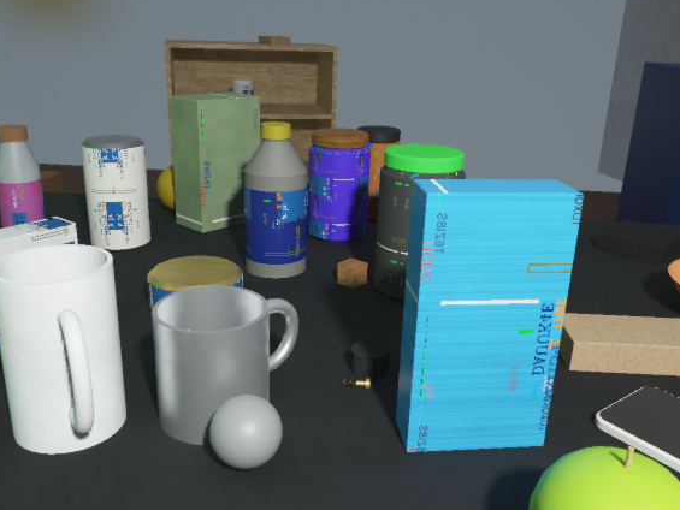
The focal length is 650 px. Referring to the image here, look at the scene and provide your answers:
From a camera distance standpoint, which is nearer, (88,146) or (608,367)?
(608,367)

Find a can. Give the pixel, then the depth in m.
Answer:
(116, 191), 0.707 m

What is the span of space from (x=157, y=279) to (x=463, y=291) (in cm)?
30.3

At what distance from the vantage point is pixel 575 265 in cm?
74.3

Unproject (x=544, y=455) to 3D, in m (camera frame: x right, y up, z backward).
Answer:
(0.129, -0.126, -0.411)

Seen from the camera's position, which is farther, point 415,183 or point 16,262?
point 16,262

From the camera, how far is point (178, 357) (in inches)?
15.41

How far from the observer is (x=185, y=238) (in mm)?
787

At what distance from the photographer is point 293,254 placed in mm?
675

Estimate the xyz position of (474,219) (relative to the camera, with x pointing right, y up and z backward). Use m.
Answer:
(0.074, 0.020, -0.360)

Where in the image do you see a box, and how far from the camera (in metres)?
[484,310], 0.380 metres

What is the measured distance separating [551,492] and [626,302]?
0.404 metres

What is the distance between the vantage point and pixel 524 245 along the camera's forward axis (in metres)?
0.369

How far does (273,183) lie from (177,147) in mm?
218

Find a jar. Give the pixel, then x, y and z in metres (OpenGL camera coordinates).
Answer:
(338, 184), at (-0.001, 0.082, -0.759)

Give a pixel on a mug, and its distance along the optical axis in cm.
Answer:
(213,356), 38.9 cm

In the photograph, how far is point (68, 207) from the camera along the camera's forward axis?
896 mm

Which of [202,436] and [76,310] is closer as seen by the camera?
[76,310]

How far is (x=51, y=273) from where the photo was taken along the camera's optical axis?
42.3cm

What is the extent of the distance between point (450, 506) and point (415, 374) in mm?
75

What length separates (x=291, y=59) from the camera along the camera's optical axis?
7.898 ft
